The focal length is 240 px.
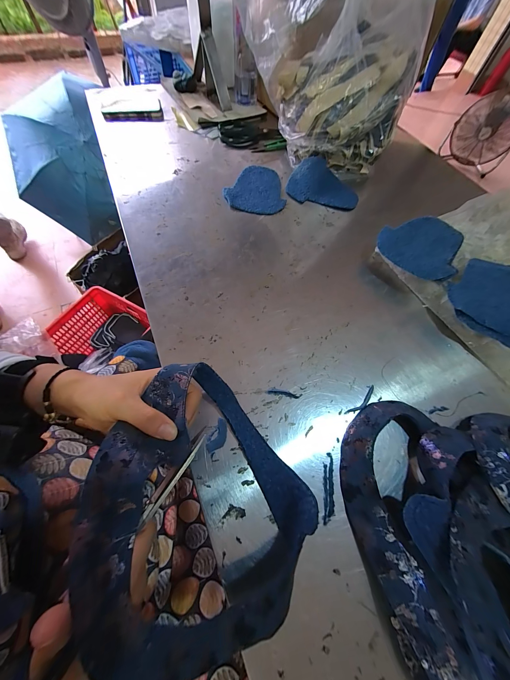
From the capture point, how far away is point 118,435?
0.197 m

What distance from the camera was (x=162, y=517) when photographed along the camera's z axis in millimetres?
353

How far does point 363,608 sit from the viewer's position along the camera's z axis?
0.734ft

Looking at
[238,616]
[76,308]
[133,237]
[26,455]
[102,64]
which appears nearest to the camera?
[238,616]

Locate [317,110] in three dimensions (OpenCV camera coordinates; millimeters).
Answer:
(130, -473, 489)

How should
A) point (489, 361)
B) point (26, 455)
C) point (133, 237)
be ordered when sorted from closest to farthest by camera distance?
point (26, 455) → point (489, 361) → point (133, 237)

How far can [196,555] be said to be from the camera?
1.200ft

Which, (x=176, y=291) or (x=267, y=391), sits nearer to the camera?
(x=267, y=391)

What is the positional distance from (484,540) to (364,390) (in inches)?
6.62

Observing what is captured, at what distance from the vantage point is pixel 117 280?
117.6cm

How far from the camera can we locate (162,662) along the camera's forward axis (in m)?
0.158

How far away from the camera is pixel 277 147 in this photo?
603mm

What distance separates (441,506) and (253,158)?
28.20 inches

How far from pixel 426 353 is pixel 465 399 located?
75 millimetres

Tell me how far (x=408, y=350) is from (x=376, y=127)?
497 millimetres

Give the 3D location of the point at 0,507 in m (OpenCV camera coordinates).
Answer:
(-0.206, 0.136, 0.192)

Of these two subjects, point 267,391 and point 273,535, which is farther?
point 267,391

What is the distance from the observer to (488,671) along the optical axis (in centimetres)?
17.1

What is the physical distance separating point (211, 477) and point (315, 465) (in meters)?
0.119

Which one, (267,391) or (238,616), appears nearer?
(238,616)

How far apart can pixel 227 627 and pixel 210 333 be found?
0.930ft

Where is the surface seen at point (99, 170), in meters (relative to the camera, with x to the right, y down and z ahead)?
(-0.871, -0.950, 1.331)

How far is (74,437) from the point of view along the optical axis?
358 mm
